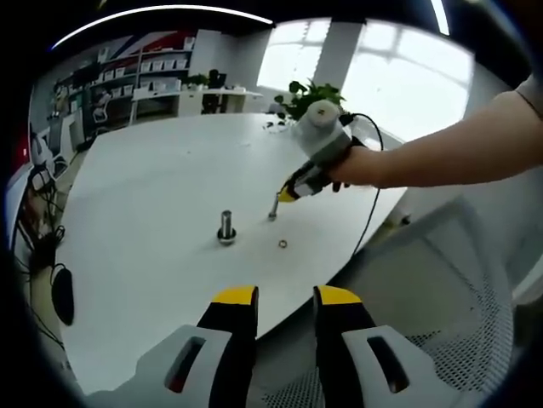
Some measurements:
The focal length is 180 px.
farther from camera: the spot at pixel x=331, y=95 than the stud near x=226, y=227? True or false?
True.
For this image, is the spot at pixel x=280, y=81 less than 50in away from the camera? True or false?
False.
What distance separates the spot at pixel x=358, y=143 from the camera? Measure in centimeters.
About 24cm.
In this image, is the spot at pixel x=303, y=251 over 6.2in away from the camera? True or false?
True.
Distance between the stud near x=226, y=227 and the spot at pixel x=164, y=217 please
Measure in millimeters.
About 161mm.
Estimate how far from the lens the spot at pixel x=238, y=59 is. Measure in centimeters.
About 393cm.
